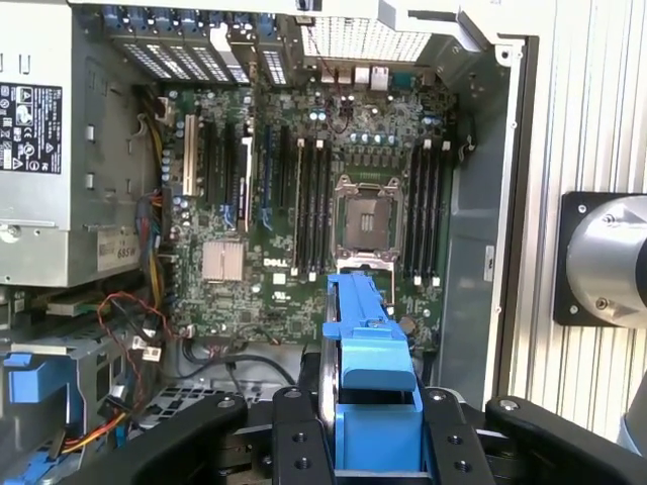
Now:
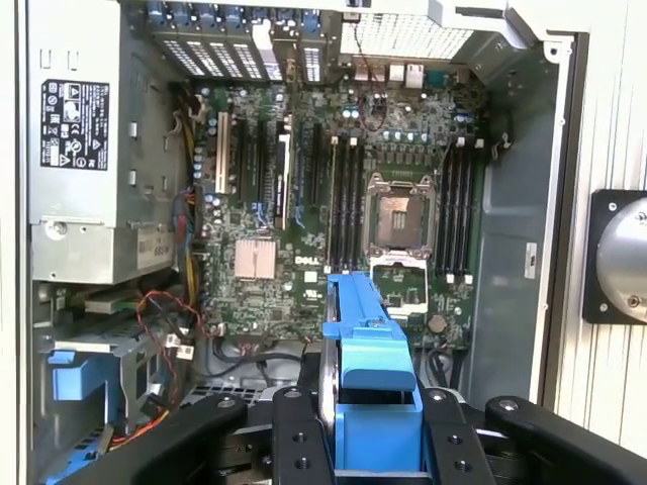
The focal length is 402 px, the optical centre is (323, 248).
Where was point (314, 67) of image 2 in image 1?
[278, 69]
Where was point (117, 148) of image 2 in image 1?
[71, 151]
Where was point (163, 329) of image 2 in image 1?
[128, 331]
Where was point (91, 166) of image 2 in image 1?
[44, 169]
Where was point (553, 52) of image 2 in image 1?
[504, 55]
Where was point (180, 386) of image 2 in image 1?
[148, 388]
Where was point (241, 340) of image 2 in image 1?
[209, 341]
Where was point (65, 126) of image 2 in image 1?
[17, 130]
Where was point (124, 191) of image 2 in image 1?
[80, 194]
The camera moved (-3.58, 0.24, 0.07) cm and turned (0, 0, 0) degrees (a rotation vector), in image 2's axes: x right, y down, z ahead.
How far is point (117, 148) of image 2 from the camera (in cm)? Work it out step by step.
Match in image 1: (71, 151)
Lens distortion: small
With the camera's turn undone = (71, 151) rotated by (0, 0, 0) degrees = (71, 151)
Disparity in x = 71 - 117 = -46 px
Pixels from centre = 71 - 323 = -252 px
Depth = (focal length * move right - pixels from centre * move ahead) / disparity = (402 * (-3.58) - (-252) * 0.07) / (-46) = (-1439.16 - (-17.64)) / (-46) = -1421.52 / (-46) = 30.9 cm
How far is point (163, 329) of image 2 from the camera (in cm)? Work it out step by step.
Match in image 1: (128, 331)
Lens distortion: small
With the camera's turn undone = (128, 331) rotated by (0, 0, 0) degrees = (128, 331)
Disparity in x = 128 - 163 = -35 px
Pixels from centre = 128 - 323 = -195 px
Depth = (focal length * move right - pixels from centre * move ahead) / disparity = (402 * (-3.58) - (-195) * 0.07) / (-35) = (-1439.16 - (-13.65)) / (-35) = -1425.51 / (-35) = 40.7 cm
